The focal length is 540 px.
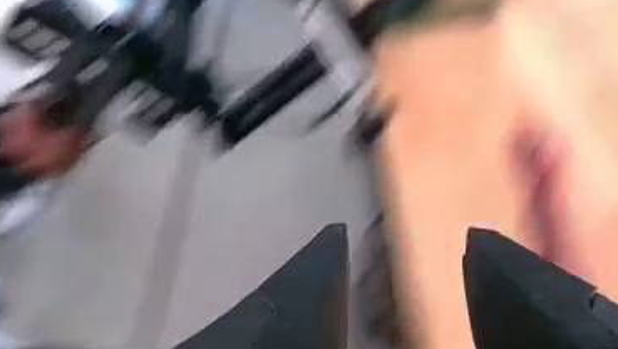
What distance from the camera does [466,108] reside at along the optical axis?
1.674ft

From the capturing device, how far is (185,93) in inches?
30.11

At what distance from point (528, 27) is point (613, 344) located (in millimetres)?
511

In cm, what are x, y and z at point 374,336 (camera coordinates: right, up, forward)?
(5.2, -12.7, 42.9)

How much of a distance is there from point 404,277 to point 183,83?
1.477ft

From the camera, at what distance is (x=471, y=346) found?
0.373 meters

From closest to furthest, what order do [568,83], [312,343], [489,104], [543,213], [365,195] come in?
[312,343], [543,213], [568,83], [489,104], [365,195]

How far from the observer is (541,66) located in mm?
468

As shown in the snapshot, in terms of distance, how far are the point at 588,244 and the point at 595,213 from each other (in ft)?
0.076

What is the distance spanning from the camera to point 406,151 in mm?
539

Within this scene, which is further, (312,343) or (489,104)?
(489,104)

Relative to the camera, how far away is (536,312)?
0.071m

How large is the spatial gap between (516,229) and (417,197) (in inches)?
4.46

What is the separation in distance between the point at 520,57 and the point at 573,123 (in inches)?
4.34

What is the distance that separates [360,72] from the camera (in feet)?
2.169

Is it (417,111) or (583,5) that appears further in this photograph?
(417,111)

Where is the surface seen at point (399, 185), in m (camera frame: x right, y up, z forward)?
(0.088, -0.010, 0.521)

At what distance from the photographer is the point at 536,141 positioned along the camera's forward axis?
42.6cm

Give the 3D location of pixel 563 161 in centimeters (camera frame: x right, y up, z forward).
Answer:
(19.4, 0.9, 39.6)

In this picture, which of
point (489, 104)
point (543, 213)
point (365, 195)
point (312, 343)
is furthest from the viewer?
point (365, 195)

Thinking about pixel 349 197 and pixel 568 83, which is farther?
pixel 349 197

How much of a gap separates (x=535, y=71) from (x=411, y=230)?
7.18 inches

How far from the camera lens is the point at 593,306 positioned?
69 millimetres
